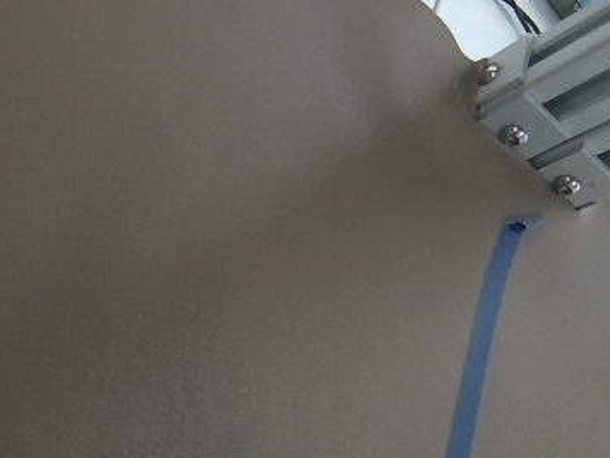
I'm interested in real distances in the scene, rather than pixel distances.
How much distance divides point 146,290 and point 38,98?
0.057 metres

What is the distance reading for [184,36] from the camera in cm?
24.2

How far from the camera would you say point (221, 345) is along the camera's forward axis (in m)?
0.213

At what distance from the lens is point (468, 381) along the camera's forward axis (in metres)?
0.269

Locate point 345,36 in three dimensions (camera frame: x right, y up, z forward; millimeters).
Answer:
(14, 68, 289)

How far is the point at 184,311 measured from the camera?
209 millimetres

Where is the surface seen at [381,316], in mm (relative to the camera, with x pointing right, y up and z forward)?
(24, -28, 254)

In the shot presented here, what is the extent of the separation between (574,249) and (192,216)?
0.591 ft

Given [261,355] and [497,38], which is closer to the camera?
[261,355]

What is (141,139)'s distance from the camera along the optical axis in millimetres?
219

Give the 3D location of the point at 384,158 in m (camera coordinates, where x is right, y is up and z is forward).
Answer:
(0.027, 0.024, 0.281)

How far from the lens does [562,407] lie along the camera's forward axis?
0.296m

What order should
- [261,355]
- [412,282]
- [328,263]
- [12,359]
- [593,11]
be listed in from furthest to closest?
[593,11] > [412,282] > [328,263] > [261,355] > [12,359]

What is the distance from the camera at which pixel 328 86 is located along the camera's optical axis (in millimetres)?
275

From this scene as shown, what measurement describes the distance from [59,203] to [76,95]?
0.033 metres

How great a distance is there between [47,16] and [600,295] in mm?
241

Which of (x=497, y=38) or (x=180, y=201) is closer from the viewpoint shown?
(x=180, y=201)

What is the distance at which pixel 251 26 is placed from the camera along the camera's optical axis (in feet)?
0.858

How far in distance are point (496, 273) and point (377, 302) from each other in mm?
63

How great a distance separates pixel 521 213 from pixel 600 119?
0.044 meters

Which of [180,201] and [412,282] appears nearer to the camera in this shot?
[180,201]

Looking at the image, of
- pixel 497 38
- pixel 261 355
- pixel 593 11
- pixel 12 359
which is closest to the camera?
pixel 12 359

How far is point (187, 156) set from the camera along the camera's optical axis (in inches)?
8.96
